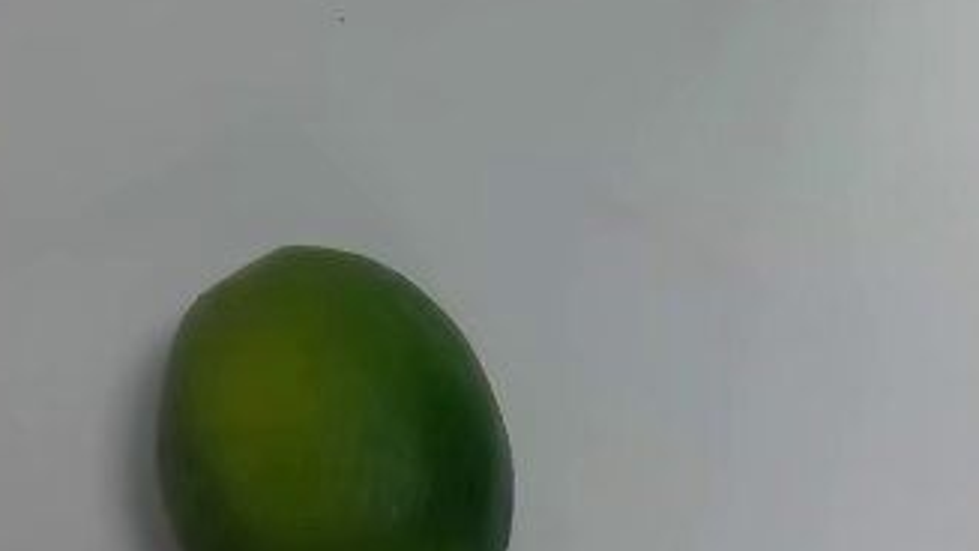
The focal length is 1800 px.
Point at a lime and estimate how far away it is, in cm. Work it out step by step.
Pixel: (336, 456)
Endpoints: (177, 536), (491, 396)
Size in pixels = sqrt((491 - 177)^2 + (536 - 396)^2) = 344 px
Real size: about 6.2 cm
Distance from the camera = focal length * real size / size in pixels = 1800 * 6.2 / 344 = 32.4 cm
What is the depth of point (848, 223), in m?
0.40
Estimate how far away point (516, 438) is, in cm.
36.8
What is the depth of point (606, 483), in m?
0.36
